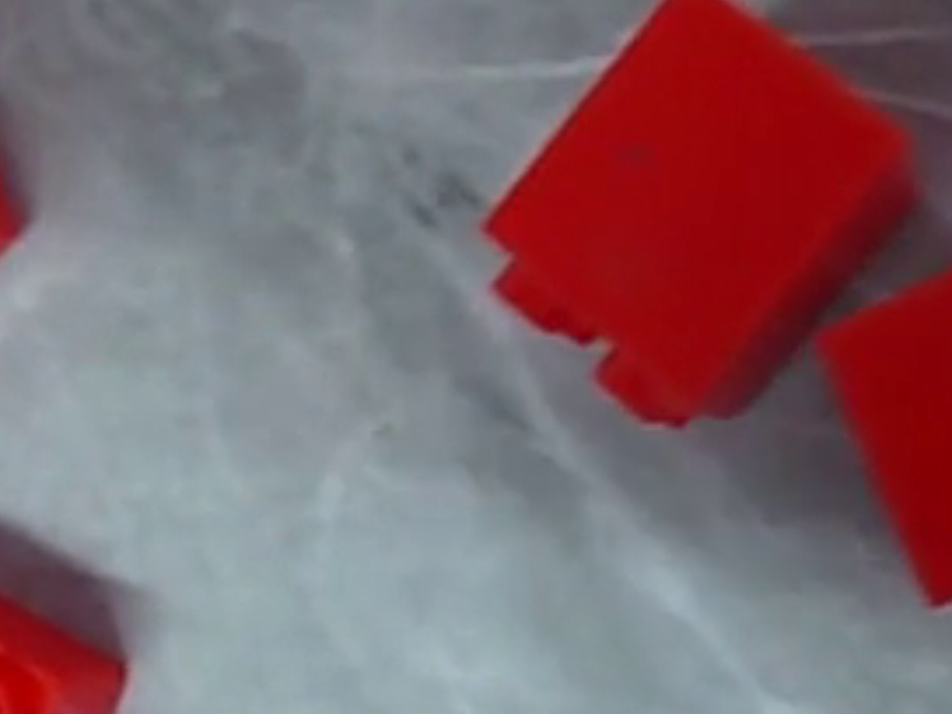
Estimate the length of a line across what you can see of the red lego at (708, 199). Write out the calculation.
Actual size ≈ 3.9 cm
Endpoints: (593, 340), (820, 64)
Size in pixels = √((820 - 593)² + (340 - 64)²) = 357 px
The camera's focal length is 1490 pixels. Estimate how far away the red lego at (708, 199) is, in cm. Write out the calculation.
Depth = focal length · actual size / size in pixels = 1490 · 3.9 / 357 = 16.3 cm
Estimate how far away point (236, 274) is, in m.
0.210
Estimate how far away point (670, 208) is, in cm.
15.9
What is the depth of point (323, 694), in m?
0.204
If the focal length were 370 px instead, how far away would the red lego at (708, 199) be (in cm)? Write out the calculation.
Depth = focal length · actual size / size in pixels = 370 · 3.9 / 357 = 4.0 cm
